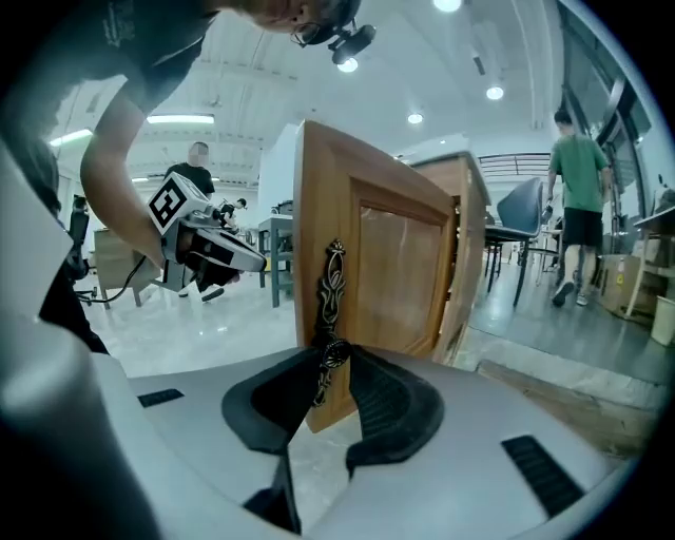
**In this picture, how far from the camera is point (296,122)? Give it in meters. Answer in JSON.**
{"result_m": 2.350}

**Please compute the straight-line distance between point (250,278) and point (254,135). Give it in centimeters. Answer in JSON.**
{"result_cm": 319.8}

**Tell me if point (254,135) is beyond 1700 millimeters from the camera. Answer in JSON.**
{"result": true}

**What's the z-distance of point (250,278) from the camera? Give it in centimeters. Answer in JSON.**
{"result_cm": 185.3}

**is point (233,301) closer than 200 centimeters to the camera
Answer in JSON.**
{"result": true}

